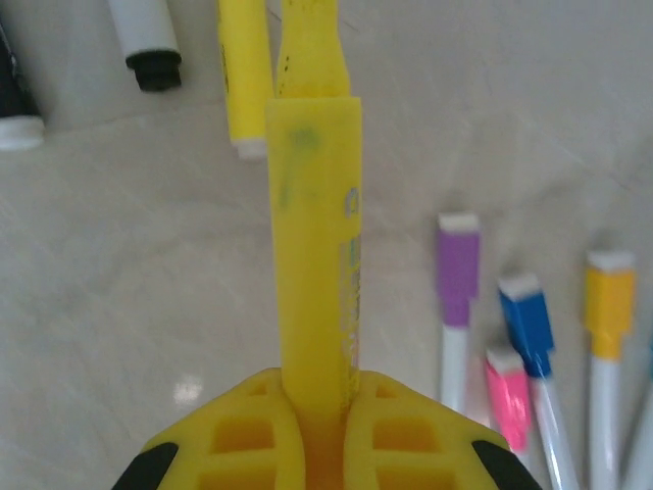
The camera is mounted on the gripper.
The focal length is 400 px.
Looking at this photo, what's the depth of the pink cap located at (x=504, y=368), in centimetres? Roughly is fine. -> 14 centimetres.
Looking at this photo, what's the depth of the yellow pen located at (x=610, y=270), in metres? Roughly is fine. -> 0.14 metres.
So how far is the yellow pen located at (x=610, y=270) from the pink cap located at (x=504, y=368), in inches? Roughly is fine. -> 2 inches.
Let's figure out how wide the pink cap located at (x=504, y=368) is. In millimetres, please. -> 13 millimetres.
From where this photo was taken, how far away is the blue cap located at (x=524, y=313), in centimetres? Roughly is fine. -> 14 centimetres.
